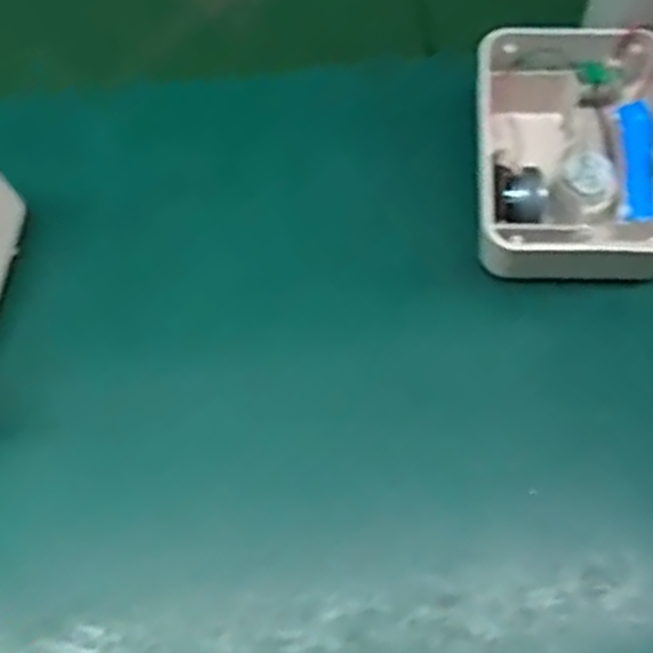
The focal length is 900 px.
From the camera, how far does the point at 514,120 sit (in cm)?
45.5

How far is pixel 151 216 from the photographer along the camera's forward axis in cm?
47.8

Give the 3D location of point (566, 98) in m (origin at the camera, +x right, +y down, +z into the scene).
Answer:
(0.126, -0.119, 0.462)

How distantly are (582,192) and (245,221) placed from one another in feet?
0.569

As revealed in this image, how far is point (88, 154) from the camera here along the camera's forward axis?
1.576 ft

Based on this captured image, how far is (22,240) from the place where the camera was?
1.551 feet

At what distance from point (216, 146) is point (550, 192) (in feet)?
0.573

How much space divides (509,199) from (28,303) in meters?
0.249

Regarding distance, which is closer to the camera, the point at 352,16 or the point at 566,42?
the point at 566,42

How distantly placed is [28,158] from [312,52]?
0.295 metres

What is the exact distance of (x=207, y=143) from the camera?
0.476m

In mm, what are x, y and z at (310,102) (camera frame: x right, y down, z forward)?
(-8, -119, 479)

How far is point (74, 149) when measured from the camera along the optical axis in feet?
1.579

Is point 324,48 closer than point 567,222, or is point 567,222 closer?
point 567,222

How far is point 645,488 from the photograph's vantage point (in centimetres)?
44.0

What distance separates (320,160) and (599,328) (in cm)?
17.0

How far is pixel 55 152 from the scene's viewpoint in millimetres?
481

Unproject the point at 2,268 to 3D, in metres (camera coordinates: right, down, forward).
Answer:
(-0.161, -0.029, 0.461)

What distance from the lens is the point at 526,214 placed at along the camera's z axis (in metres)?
0.434

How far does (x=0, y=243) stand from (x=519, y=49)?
0.283m
